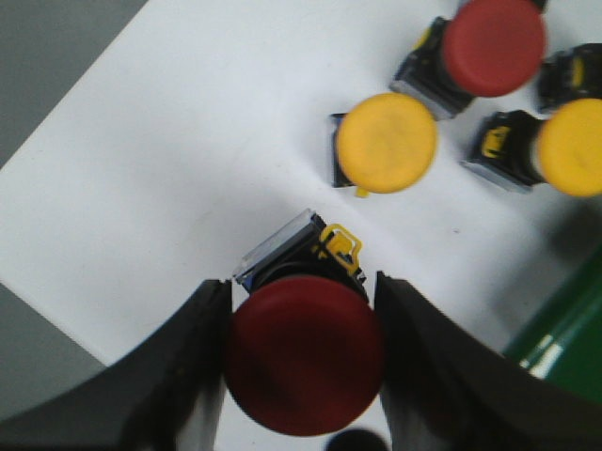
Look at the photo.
5 centimeters wide hole, the yellow button at pixel column 388, row 135 pass or not
A) No B) Yes
-> B
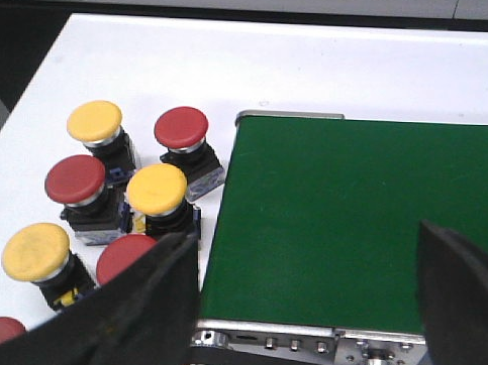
6 centimeters wide hole, the red button at pixel column 182, row 125 pass or not
A) No B) Yes
-> B
